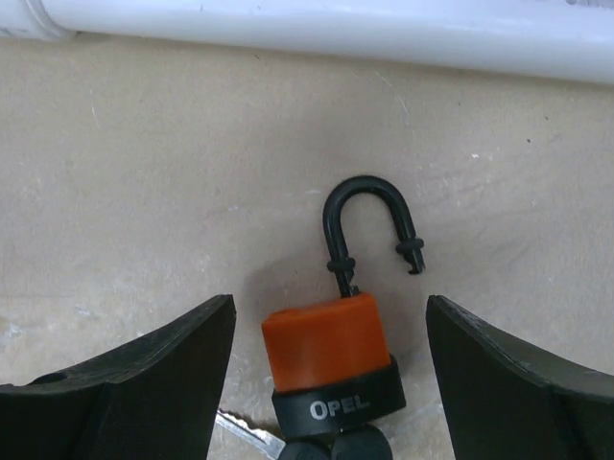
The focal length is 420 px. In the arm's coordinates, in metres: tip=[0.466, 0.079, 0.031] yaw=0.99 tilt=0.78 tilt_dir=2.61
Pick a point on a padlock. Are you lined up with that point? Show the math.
Padlock: pixel (335, 368)
Where the gripper would land if it went straight down: (330, 309)
Offset right in the picture: about 0.003 m
Offset up in the picture: about -0.019 m
Picture right, in the arm's axes = (cos(yaw), sin(yaw)) = (cos(0.99), sin(0.99)) = (0.549, 0.836)
Picture up, in the arm's axes = (-sin(yaw), cos(yaw)) = (-0.836, 0.549)
Move = offset right * picture right + offset up * picture up = 0.003 * (0.549, 0.836) + (-0.019) * (-0.836, 0.549) = (0.018, -0.008) m
Goal = tip + move = (0.466, 0.079) + (0.018, -0.008) = (0.484, 0.071) m
Distance to move = sqrt(0.018^2 + (-0.008)^2) = 0.01970 m
Lined up (within 0.02 m)? 0.01970 < 0.02, so yes
